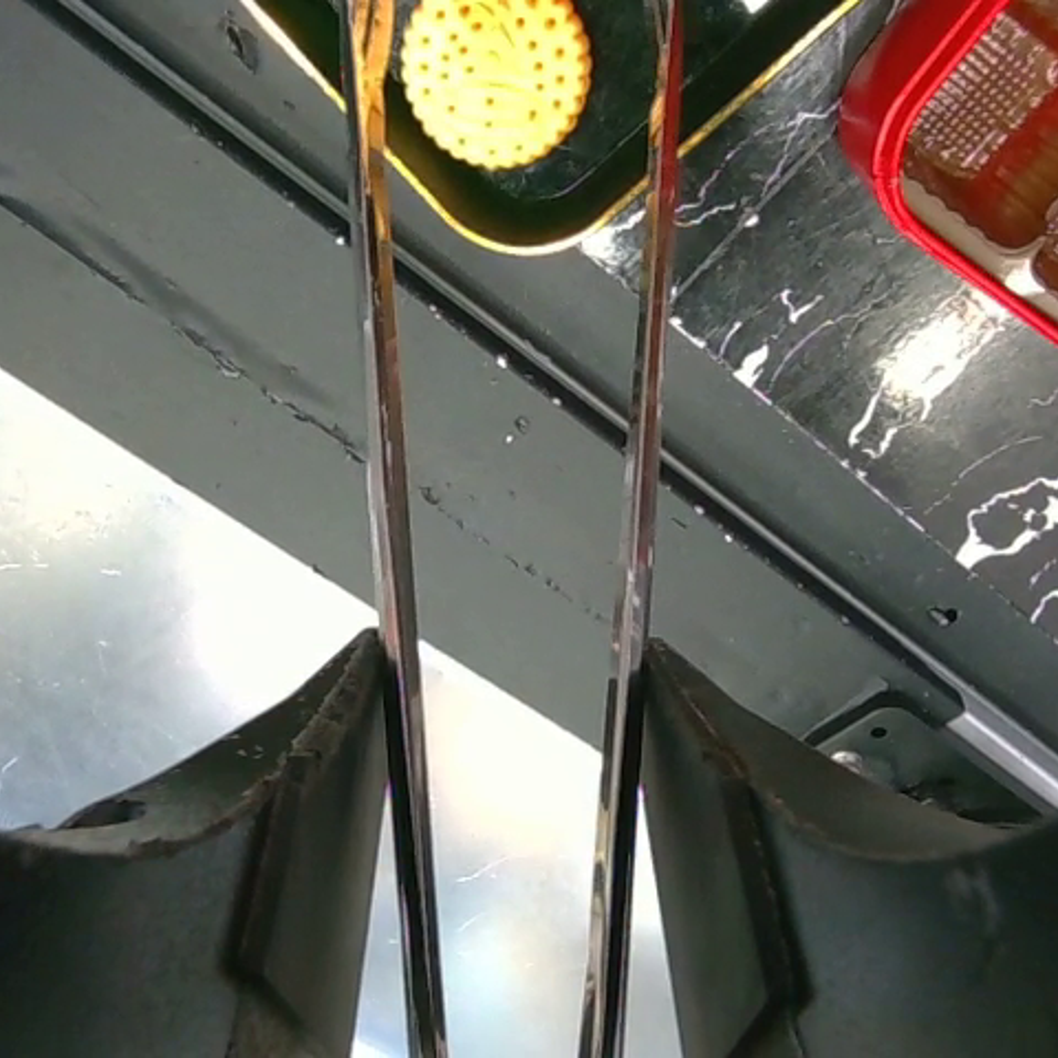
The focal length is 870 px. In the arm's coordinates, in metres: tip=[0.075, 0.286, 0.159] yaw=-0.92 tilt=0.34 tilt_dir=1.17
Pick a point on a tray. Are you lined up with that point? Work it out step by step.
Tray: pixel (543, 208)
Spot straight below the gripper: (604, 334)
Gap right in the image ≈ -0.017 m
Gap up in the image ≈ 0.043 m
Image right, in the arm's axes = (cos(yaw), sin(yaw)) = (cos(-0.92), sin(-0.92)) = (0.606, -0.796)
Image up, in the arm's axes = (-sin(yaw), cos(yaw)) = (0.796, 0.606)
Move = gap right · image right + gap up · image up = -0.017 · (0.606, -0.796) + 0.043 · (0.796, 0.606) = (0.024, 0.040) m
Goal = tip + move = (0.075, 0.286) + (0.024, 0.040) = (0.099, 0.326) m
Distance to move = √(0.024² + 0.040²) = 0.047 m
Lined up (within 0.02 m)? 0.047 ≥ 0.02, so no
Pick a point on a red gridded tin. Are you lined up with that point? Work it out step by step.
Red gridded tin: pixel (1032, 137)
Spot straight below the gripper: (604, 334)
Gap right in the image ≈ 0.107 m
Gap up in the image ≈ 0.064 m
Image right, in the arm's axes = (cos(yaw), sin(yaw)) = (cos(-0.92), sin(-0.92)) = (0.606, -0.796)
Image up, in the arm's axes = (-sin(yaw), cos(yaw)) = (0.796, 0.606)
Move = gap right · image right + gap up · image up = 0.107 · (0.606, -0.796) + 0.064 · (0.796, 0.606) = (0.116, -0.046) m
Goal = tip + move = (0.075, 0.286) + (0.116, -0.046) = (0.191, 0.240) m
Distance to move = √(0.116² + (-0.046)²) = 0.125 m
Lined up (within 0.02 m)? 0.125 ≥ 0.02, so no
